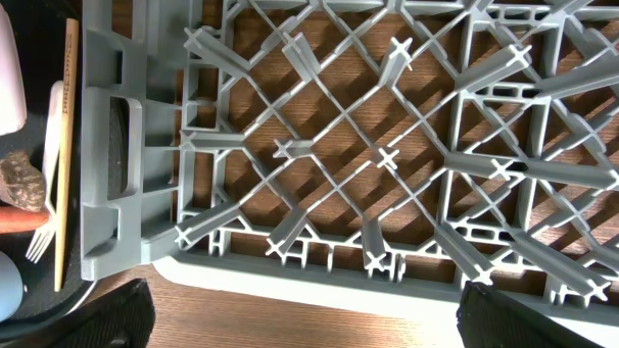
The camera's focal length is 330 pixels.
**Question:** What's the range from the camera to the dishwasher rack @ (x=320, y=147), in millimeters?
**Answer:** 261 mm from the camera.

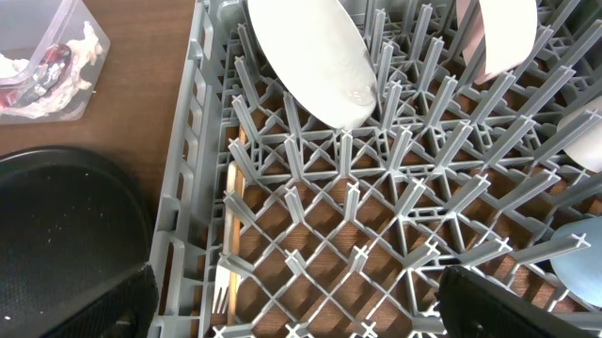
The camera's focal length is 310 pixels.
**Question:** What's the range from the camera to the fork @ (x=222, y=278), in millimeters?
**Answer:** 309 mm from the camera.

